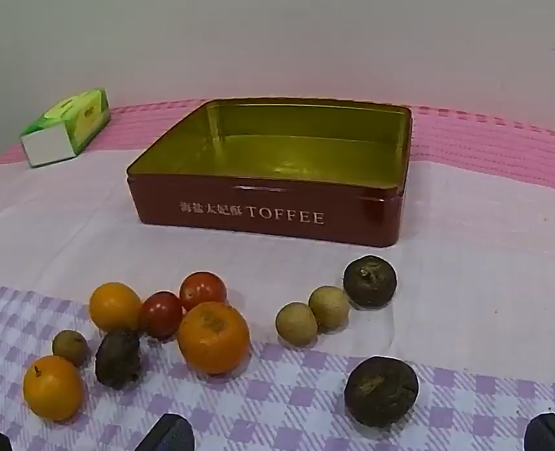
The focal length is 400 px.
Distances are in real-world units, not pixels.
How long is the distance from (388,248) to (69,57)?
680 mm

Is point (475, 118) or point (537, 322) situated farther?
point (475, 118)

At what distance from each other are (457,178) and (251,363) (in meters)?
0.268

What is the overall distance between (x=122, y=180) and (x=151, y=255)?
0.520ft

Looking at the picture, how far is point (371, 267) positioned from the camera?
0.789 ft

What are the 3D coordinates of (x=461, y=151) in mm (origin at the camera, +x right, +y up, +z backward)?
(198, 89, -402)

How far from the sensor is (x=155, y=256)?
31.1cm

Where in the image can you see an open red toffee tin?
(269, 168)

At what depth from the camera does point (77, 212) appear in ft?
1.283

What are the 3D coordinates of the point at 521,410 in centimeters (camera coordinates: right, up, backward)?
(13.0, -9.7, -16.7)

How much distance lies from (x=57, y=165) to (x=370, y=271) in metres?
0.482

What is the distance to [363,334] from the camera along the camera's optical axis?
22.6 cm

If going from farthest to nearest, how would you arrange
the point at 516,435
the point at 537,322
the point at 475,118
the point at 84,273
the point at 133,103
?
the point at 133,103
the point at 475,118
the point at 84,273
the point at 537,322
the point at 516,435

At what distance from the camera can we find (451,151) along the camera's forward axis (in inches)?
15.89

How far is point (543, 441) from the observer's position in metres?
0.069

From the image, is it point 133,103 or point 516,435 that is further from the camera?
point 133,103

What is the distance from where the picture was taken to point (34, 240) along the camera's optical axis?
0.364 metres

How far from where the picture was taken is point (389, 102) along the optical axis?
0.517 meters
